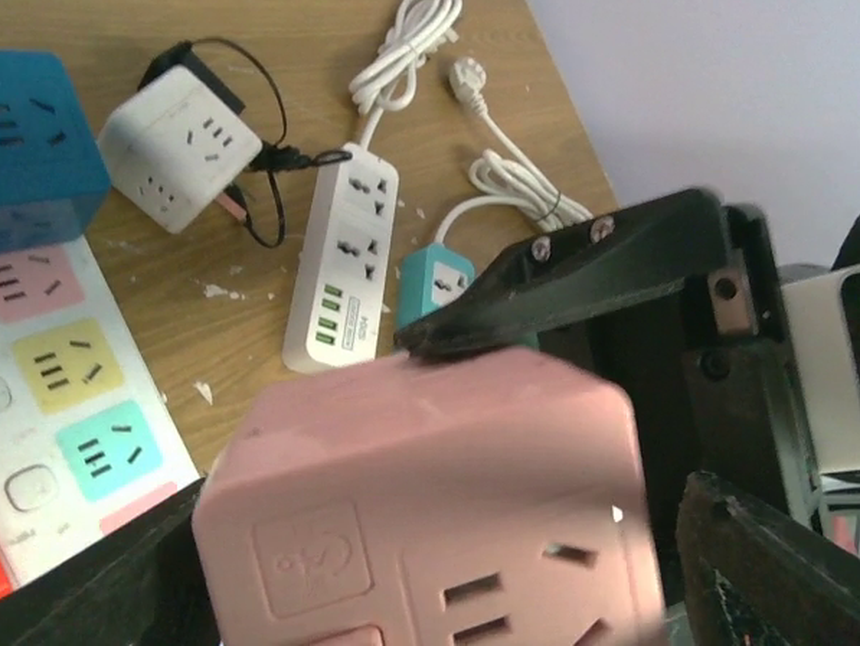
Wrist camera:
If I widen the canvas only on the side opposite where the white plug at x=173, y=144 lies relative to the gripper, do I extend the right or left edge?
right
If the picture were mirrored horizontally, on which side of the white plug would the white power strip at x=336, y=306 show up, left or right?
left
To tap the white power strip on the edge nearest to the gripper, which edge should the gripper aim for, right or left as seen by the camera?
right
If the photo is rotated 90 degrees clockwise, which ends up farther left: the white plug or the white power strip?
the white power strip
